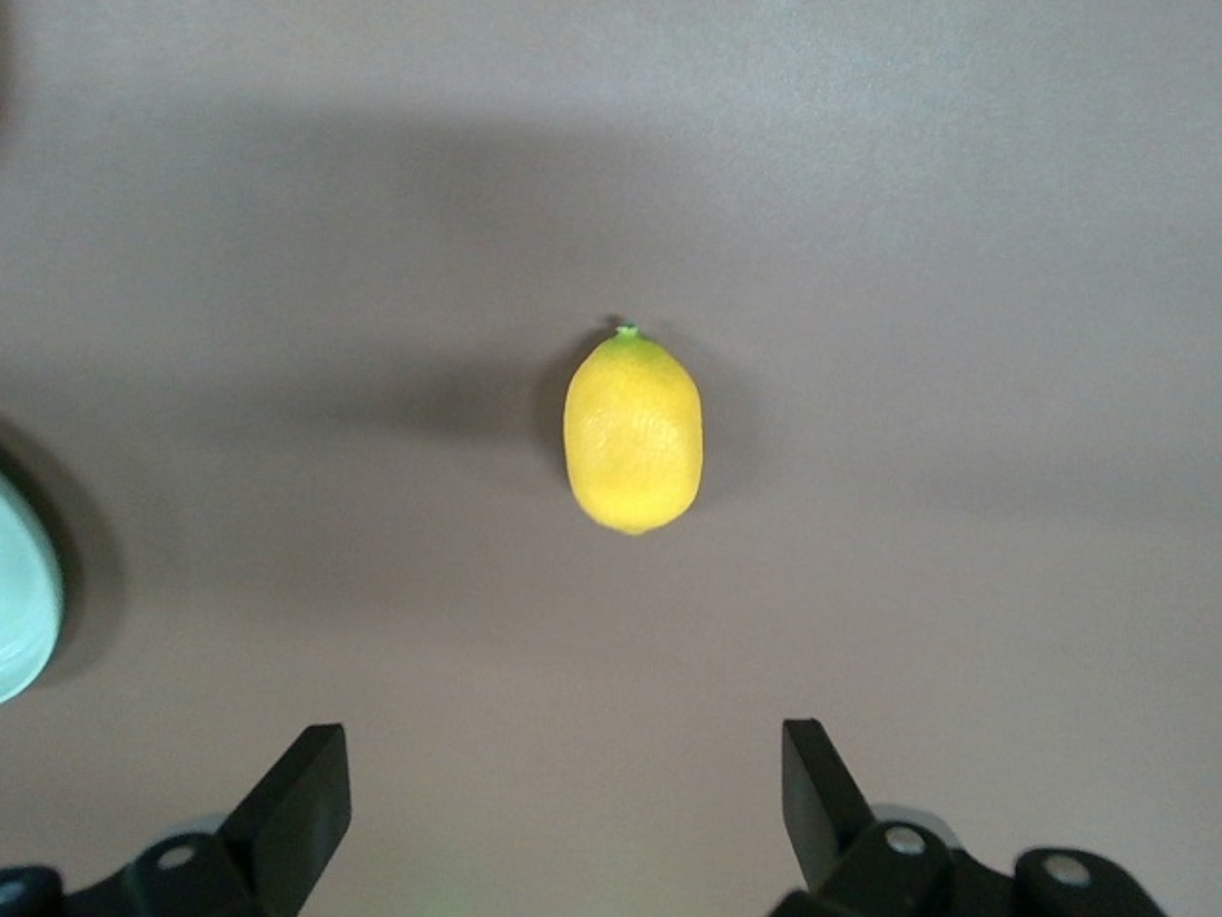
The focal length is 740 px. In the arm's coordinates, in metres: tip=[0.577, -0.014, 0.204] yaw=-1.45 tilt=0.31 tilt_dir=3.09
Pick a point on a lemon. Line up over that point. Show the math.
Lemon: pixel (631, 430)
Spot straight below the gripper: (604, 461)
Offset right in the picture: about 0.011 m
Offset up in the picture: about 0.013 m
Picture right, in the arm's axes = (cos(yaw), sin(yaw)) = (cos(-1.45), sin(-1.45)) = (0.121, -0.993)
Picture up, in the arm's axes = (-sin(yaw), cos(yaw)) = (0.993, 0.121)
Move = offset right * picture right + offset up * picture up = 0.011 * (0.121, -0.993) + 0.013 * (0.993, 0.121) = (0.014, -0.009) m
Target = tip + move = (0.577, -0.014) + (0.014, -0.009) = (0.591, -0.023) m
Length of the move = sqrt(0.014^2 + (-0.009)^2) = 0.017 m
Lined up before moving (within 0.02 m)? 0.017 < 0.02, so yes
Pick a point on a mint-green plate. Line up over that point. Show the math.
Mint-green plate: pixel (23, 591)
Spot straight below the gripper: (604, 461)
Offset right in the picture: about -0.316 m
Offset up in the picture: about -0.100 m
Picture right, in the arm's axes = (cos(yaw), sin(yaw)) = (cos(-1.45), sin(-1.45)) = (0.121, -0.993)
Picture up, in the arm's axes = (-sin(yaw), cos(yaw)) = (0.993, 0.121)
Move = offset right * picture right + offset up * picture up = -0.316 * (0.121, -0.993) + (-0.100) * (0.993, 0.121) = (-0.138, 0.302) m
Target = tip + move = (0.577, -0.014) + (-0.138, 0.302) = (0.439, 0.288) m
Length of the move = sqrt((-0.138)^2 + 0.302^2) = 0.332 m
Lined up before moving (within 0.02 m)? 0.332 >= 0.02, so no
